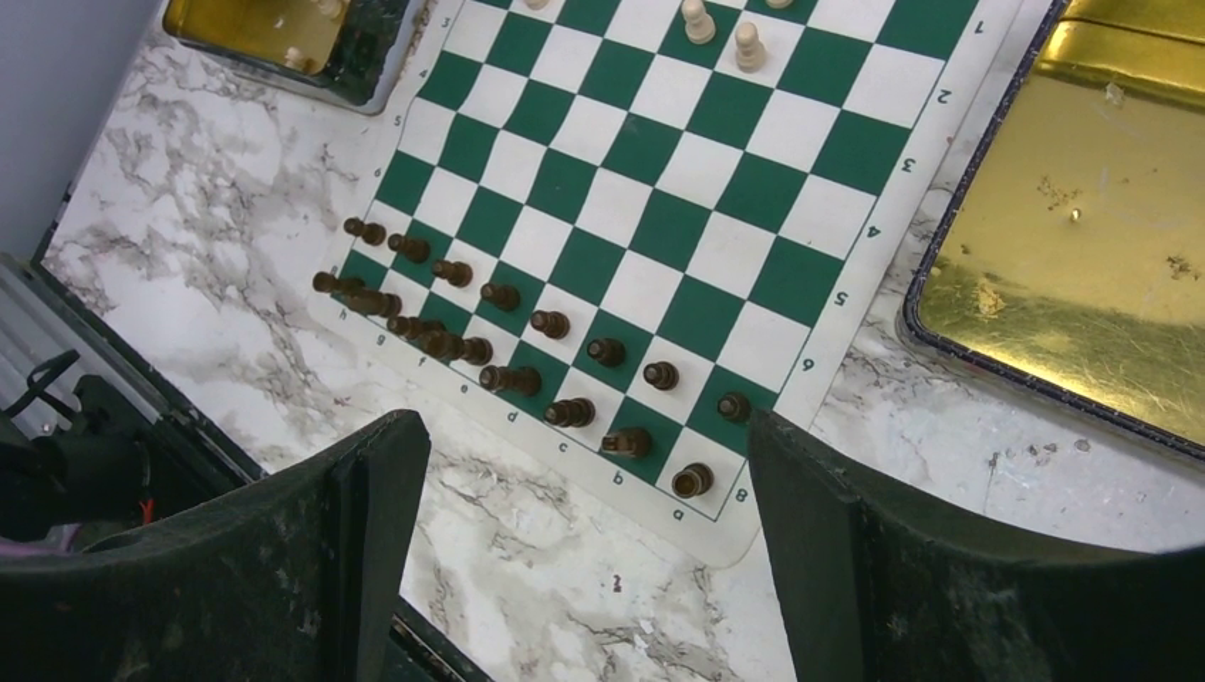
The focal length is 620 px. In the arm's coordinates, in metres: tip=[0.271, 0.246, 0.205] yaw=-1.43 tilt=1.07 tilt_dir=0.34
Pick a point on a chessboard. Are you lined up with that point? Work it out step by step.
Chessboard: pixel (613, 249)
Going straight down, the gripper lands at: (720, 435)
Offset right in the picture ≈ -0.057 m
Offset up in the picture ≈ 0.106 m
Picture right, in the arm's axes = (cos(yaw), sin(yaw)) = (cos(-1.43), sin(-1.43)) = (0.140, -0.990)
Picture up, in the arm's axes = (-sin(yaw), cos(yaw)) = (0.990, 0.140)
Move = offset right × picture right + offset up × picture up = -0.057 × (0.140, -0.990) + 0.106 × (0.990, 0.140) = (0.097, 0.071) m
Target = tip + move = (0.271, 0.246) + (0.097, 0.071) = (0.368, 0.317) m
Distance to move = √(0.097² + 0.071²) = 0.120 m
Lined up (within 0.02 m)? 0.120 ≥ 0.02, so no
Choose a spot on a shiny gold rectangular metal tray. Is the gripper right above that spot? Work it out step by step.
Shiny gold rectangular metal tray: pixel (1056, 294)
Going straight down, the gripper lands at: (720, 435)
Offset right in the picture ≈ 0.154 m
Offset up in the picture ≈ 0.059 m
Picture right, in the arm's axes = (cos(yaw), sin(yaw)) = (cos(-1.43), sin(-1.43)) = (0.140, -0.990)
Picture up, in the arm's axes = (-sin(yaw), cos(yaw)) = (0.990, 0.140)
Move = offset right × picture right + offset up × picture up = 0.154 × (0.140, -0.990) + 0.059 × (0.990, 0.140) = (0.080, -0.144) m
Target = tip + move = (0.271, 0.246) + (0.080, -0.144) = (0.351, 0.102) m
Distance to move = √(0.080² + (-0.144)²) = 0.165 m
Lined up (within 0.02 m)? 0.165 ≥ 0.02, so no
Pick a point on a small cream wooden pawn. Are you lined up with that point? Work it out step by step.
Small cream wooden pawn: pixel (701, 39)
Going straight down, the gripper lands at: (720, 435)
Offset right in the picture ≈ 0.001 m
Offset up in the picture ≈ 0.219 m
Picture right, in the arm's axes = (cos(yaw), sin(yaw)) = (cos(-1.43), sin(-1.43)) = (0.140, -0.990)
Picture up, in the arm's axes = (-sin(yaw), cos(yaw)) = (0.990, 0.140)
Move = offset right × picture right + offset up × picture up = 0.001 × (0.140, -0.990) + 0.219 × (0.990, 0.140) = (0.217, 0.030) m
Target = tip + move = (0.271, 0.246) + (0.217, 0.030) = (0.488, 0.276) m
Distance to move = √(0.217² + 0.030²) = 0.219 m
Lined up (within 0.02 m)? 0.219 ≥ 0.02, so no
